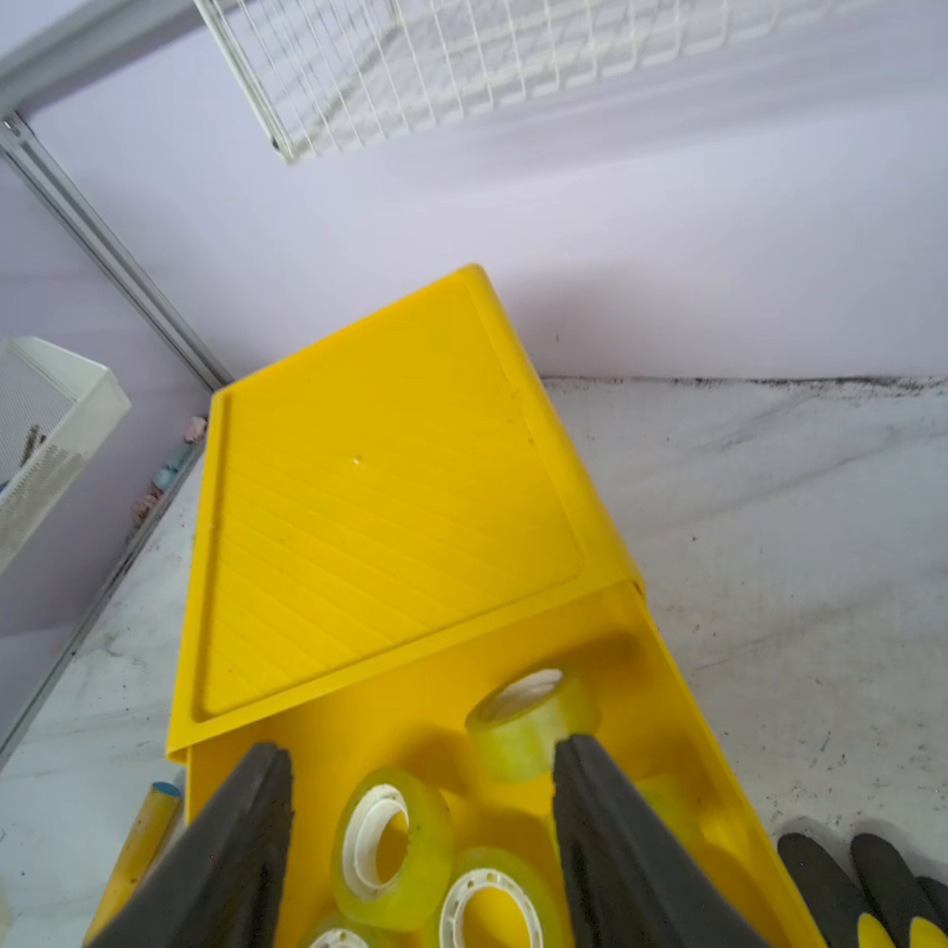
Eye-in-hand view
What left-right shift would put the TCP in line with the yellow roll located at 486,867? Round it. Write numbers in words. -> Right: one inch
fingertips—the yellow-green tape roll located at 396,903 distance? Round it. Write numbers in words. -> Five inches
Along the approach axis only, how far from the fingertips to the yellow roll located at 486,867? Round it. Write numbers in words. -> Two inches
In image space from the wrist cam, does the gripper go up or down toward the yellow roll located at 486,867? -> Down
